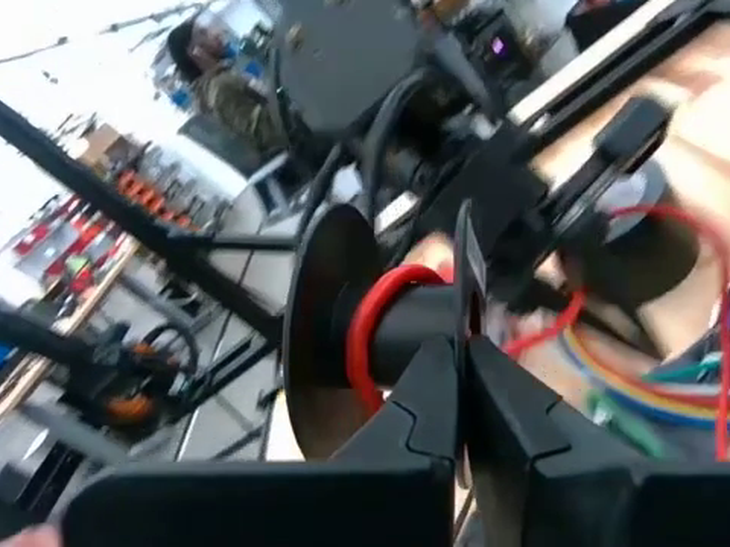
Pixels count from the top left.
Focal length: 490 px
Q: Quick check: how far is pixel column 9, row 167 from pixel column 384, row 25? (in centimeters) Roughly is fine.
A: 483 centimeters
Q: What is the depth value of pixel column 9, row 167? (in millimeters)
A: 4095 millimeters
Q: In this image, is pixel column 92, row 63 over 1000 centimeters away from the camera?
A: no
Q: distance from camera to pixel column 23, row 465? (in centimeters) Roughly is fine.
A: 307 centimeters
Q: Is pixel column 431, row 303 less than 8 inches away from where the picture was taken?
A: yes
